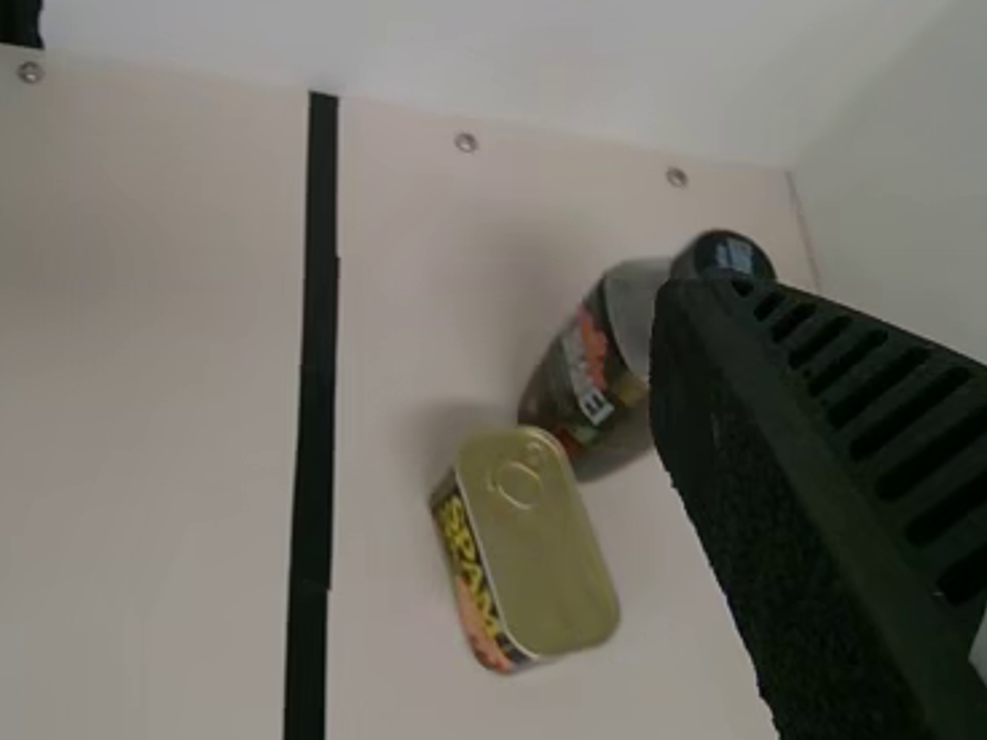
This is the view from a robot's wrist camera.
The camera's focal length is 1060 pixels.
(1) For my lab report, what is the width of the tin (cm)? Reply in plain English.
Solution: 7 cm, roughly.
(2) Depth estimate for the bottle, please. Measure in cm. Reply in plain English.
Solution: Its depth is about 46 cm.
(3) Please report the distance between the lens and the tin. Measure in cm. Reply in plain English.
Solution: It's about 46 cm away.
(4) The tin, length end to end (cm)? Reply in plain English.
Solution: 10 cm or so.
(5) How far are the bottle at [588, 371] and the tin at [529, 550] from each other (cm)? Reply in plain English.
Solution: Approximately 8 cm.
